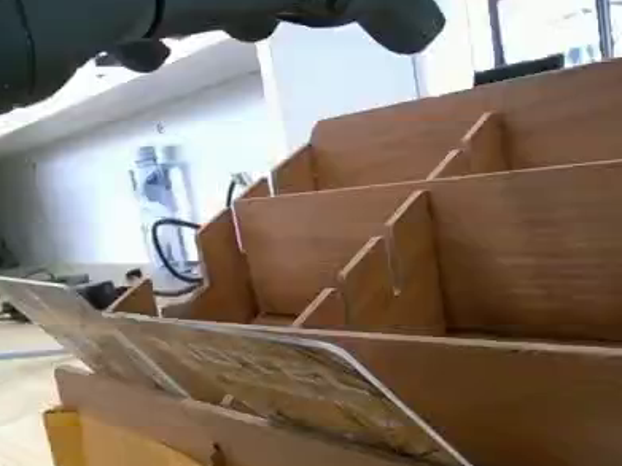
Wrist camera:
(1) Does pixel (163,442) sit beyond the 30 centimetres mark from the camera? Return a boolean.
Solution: false
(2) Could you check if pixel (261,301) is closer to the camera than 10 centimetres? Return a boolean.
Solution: false
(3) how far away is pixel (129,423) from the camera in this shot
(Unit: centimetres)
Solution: approx. 19.0 centimetres
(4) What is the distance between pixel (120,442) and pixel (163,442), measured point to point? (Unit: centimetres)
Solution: approx. 2.6 centimetres
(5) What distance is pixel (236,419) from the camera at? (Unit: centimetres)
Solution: approx. 14.8 centimetres
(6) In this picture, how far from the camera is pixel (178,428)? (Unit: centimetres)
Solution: approx. 16.9 centimetres
